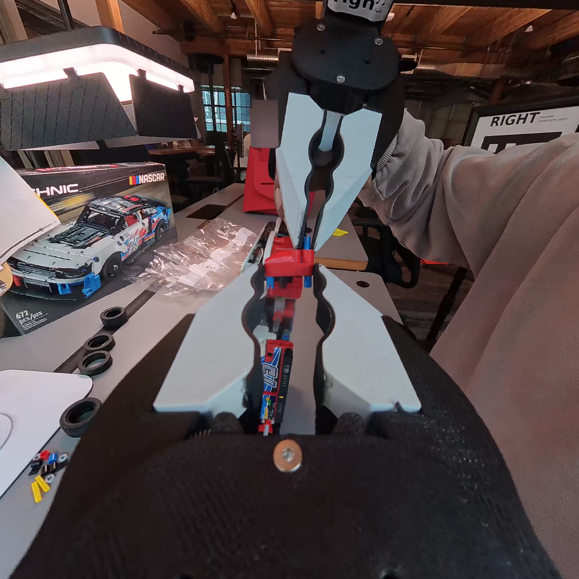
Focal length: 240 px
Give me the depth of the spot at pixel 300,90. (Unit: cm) 16.0 cm
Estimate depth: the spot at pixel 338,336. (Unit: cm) 8.5 cm
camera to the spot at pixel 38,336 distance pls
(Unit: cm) 44.4 cm
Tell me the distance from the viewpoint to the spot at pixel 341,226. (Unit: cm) 102.5 cm
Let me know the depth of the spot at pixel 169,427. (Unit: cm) 5.8 cm
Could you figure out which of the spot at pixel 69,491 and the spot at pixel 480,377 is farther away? the spot at pixel 480,377
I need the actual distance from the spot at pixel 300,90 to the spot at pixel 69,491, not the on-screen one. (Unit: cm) 21.1 cm
